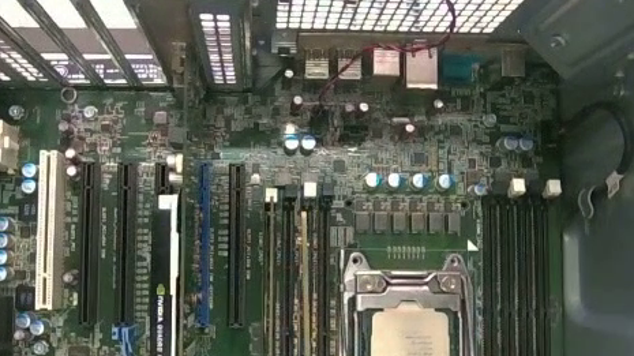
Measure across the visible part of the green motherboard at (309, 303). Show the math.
Real size ≈ 25.4 cm
Edge pixels: (35, 317), (490, 294)
Size in pixels = √((490 - 35)² + (317 - 294)²) = 456 px
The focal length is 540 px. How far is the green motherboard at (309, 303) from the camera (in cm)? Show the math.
Distance from the camera = focal length × real size / size in pixels = 540 × 25.4 / 456 = 30.1 cm
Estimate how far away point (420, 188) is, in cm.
30.4
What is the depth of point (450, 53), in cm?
29.4
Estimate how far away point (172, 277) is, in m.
0.231
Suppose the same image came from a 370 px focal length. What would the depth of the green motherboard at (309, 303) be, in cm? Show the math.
Distance from the camera = focal length × real size / size in pixels = 370 × 25.4 / 456 = 20.6 cm
